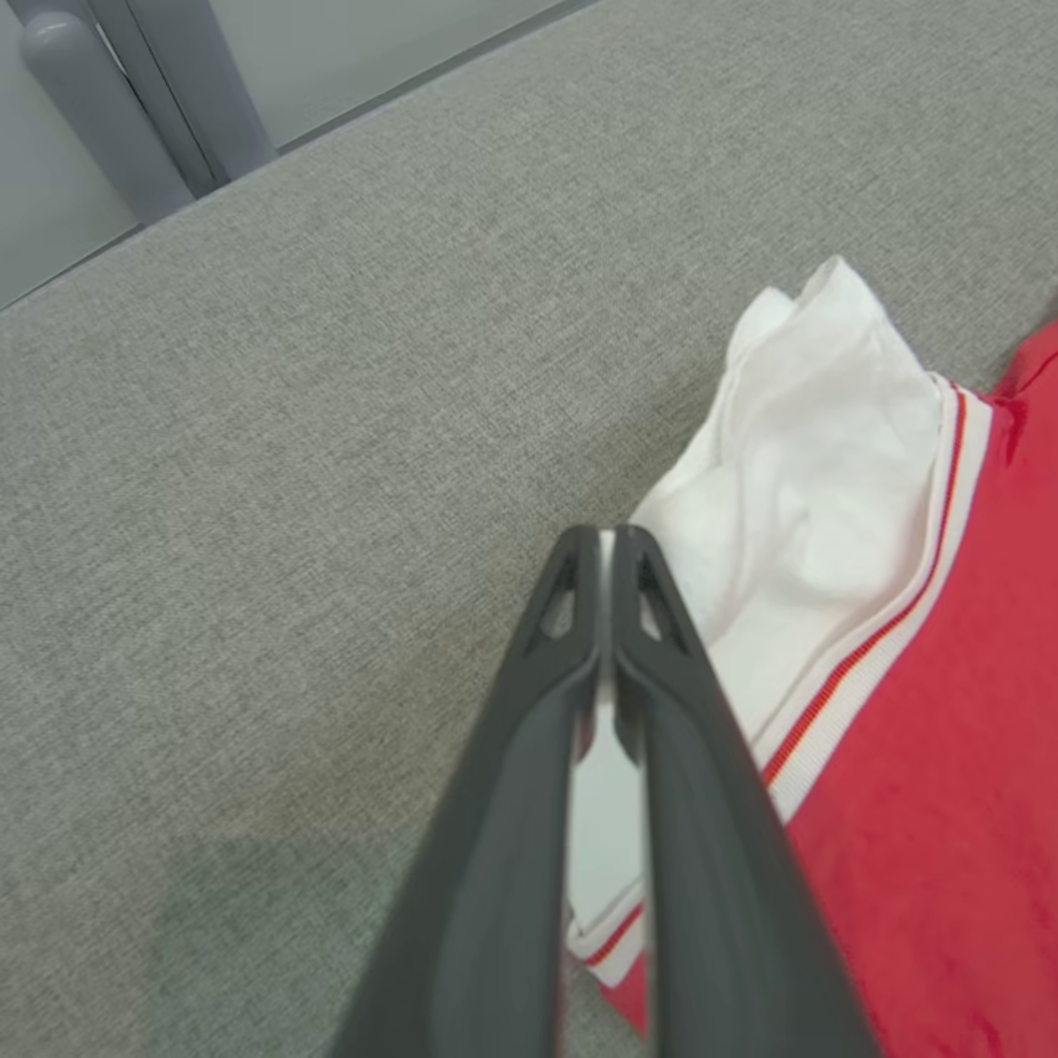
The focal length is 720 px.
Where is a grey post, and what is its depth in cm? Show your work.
Location: (84, 105)
Edges: (68, 121), (128, 85)
Span in pixels = sqrt((128 - 68)**2 + (121 - 85)**2) = 70 px
Real span ~ 4.2 cm
Depth = focal length * real span / span in pixels = 720 * 4.2 / 70 = 43.2 cm
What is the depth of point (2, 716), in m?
0.152
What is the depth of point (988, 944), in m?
0.155
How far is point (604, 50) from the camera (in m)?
0.244
